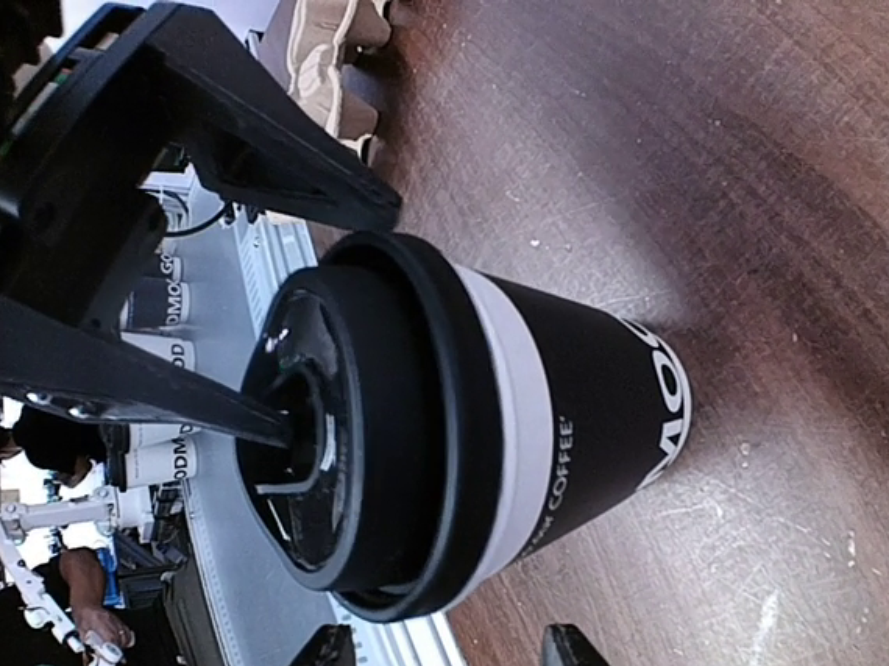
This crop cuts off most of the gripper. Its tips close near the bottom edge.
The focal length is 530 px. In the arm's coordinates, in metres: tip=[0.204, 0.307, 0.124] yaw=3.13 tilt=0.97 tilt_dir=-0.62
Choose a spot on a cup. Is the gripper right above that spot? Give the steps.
Cup: at (478, 414)
Where the gripper would land: (696, 538)
Gap right in the picture ≈ 0.010 m, after correcting for the viewing angle (in raw pixels, the point is left of the landing spot)
Gap up in the picture ≈ 0.047 m
Picture right, in the arm's axes = (cos(yaw), sin(yaw)) = (cos(3.13), sin(3.13)) = (-1.000, 0.012)
Picture up, in the arm's axes = (-sin(yaw), cos(yaw)) = (-0.012, -1.000)
Move = gap right × picture right + gap up × picture up = 0.010 × (-1.000, 0.012) + 0.047 × (-0.012, -1.000) = (-0.011, -0.047) m
New position = tip + move = (0.204, 0.307) + (-0.011, -0.047) = (0.193, 0.260) m
Distance to move = √((-0.011)² + (-0.047)²) = 0.048 m
Lined up (within 0.02 m)? 0.048 ≥ 0.02, so no
